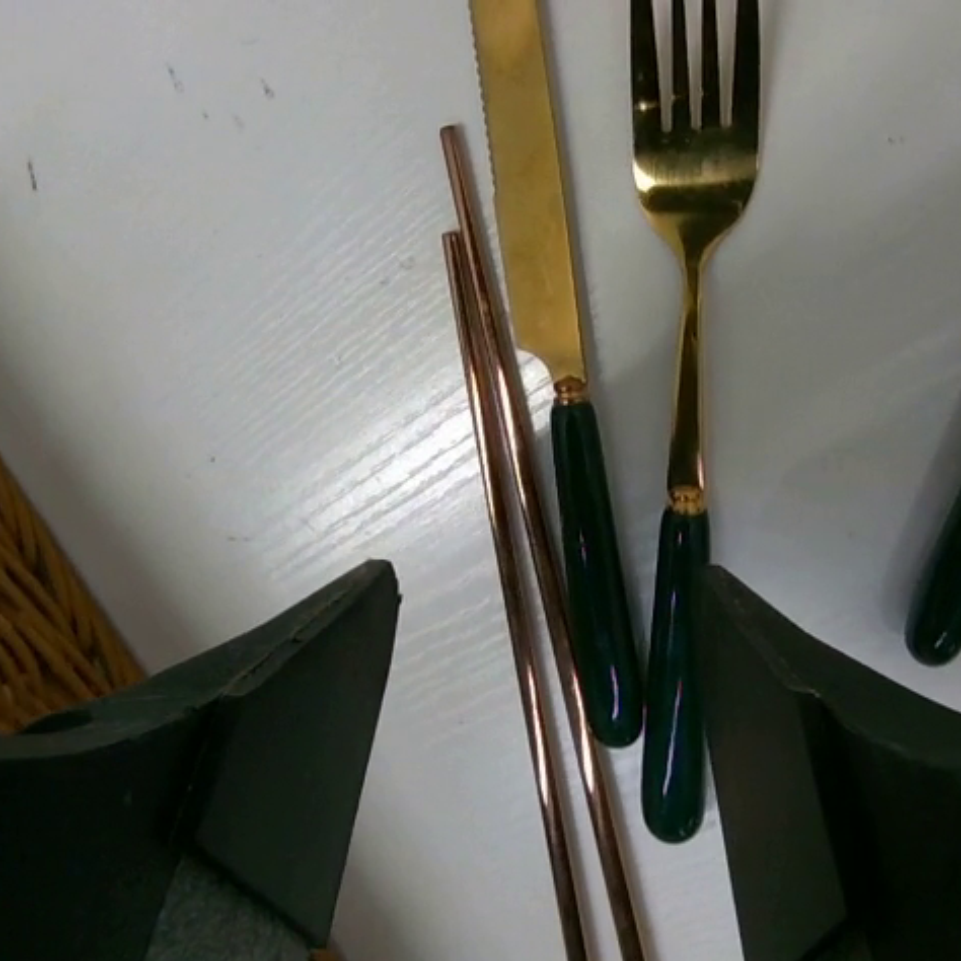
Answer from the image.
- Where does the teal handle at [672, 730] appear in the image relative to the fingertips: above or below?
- Below
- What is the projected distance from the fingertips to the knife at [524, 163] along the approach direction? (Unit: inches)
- 2.7 in
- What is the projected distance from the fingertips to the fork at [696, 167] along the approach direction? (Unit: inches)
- 2.4 in
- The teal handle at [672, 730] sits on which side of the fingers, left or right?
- Right
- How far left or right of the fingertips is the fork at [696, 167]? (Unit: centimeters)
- Right: 2.9 cm
